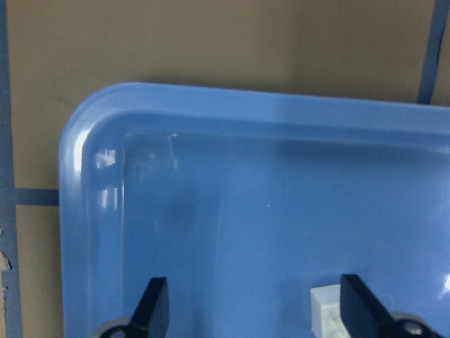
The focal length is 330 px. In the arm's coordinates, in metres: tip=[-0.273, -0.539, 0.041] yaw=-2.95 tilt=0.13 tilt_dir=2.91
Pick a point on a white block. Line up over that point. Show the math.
White block: at (325, 313)
Going straight down, the gripper lands at: (238, 250)
Gap right in the picture ~ 0.049 m
Gap up in the picture ~ -0.035 m
Picture right, in the arm's axes = (cos(yaw), sin(yaw)) = (cos(-2.95), sin(-2.95)) = (-0.982, -0.190)
Picture up, in the arm's axes = (-sin(yaw), cos(yaw)) = (0.190, -0.982)
Move = gap right * picture right + gap up * picture up = 0.049 * (-0.982, -0.190) + (-0.035) * (0.190, -0.982) = (-0.055, 0.025) m
Goal = tip + move = (-0.273, -0.539) + (-0.055, 0.025) = (-0.328, -0.514) m
Length of the move = sqrt((-0.055)**2 + 0.025**2) = 0.060 m
Already lined up (within 0.02 m)? 0.060 >= 0.02, so no
